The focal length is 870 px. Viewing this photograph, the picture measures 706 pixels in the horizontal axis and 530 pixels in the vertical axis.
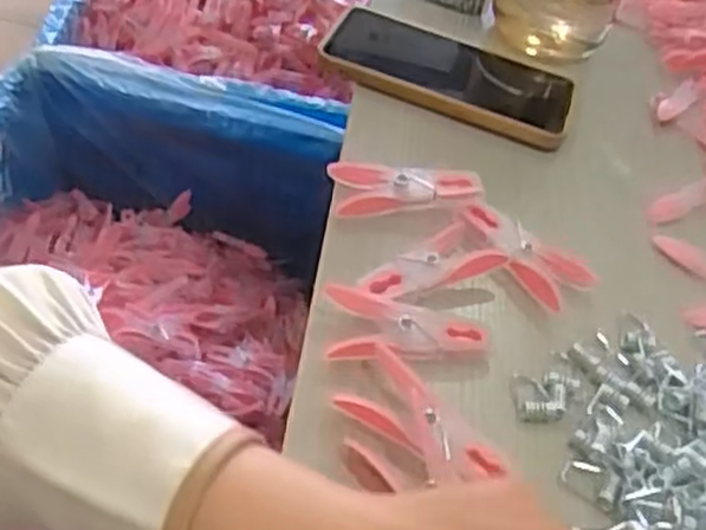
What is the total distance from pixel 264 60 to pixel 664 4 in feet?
2.01

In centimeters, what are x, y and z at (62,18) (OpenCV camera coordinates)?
(-38.3, -32.4, 111.6)

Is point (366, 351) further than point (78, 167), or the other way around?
point (78, 167)

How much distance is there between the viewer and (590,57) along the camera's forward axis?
1.949ft

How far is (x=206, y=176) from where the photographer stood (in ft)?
3.48

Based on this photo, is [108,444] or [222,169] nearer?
[108,444]

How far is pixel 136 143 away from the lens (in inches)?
41.23

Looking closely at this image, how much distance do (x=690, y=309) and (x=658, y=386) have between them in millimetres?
68

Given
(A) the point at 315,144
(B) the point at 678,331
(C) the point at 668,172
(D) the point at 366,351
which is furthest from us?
(A) the point at 315,144

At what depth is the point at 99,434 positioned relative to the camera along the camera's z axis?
11.00 inches

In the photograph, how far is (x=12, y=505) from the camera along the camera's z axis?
0.986ft

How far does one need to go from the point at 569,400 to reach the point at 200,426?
6.93 inches

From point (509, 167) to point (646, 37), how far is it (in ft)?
0.63

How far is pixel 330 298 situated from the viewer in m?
0.39

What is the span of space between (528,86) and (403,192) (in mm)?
206

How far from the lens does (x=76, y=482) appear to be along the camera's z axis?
0.903 feet

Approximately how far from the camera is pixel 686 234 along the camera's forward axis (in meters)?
0.49

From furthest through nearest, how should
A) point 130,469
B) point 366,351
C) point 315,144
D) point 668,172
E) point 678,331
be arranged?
1. point 315,144
2. point 668,172
3. point 678,331
4. point 366,351
5. point 130,469

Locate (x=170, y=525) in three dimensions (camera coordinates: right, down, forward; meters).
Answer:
(-0.055, 0.078, 0.262)

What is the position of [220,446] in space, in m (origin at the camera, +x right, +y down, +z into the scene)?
(-0.042, 0.057, 0.277)

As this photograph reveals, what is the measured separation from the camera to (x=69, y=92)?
1019mm

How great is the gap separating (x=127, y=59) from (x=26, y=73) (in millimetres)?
118

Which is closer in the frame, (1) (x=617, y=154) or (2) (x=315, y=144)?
(1) (x=617, y=154)
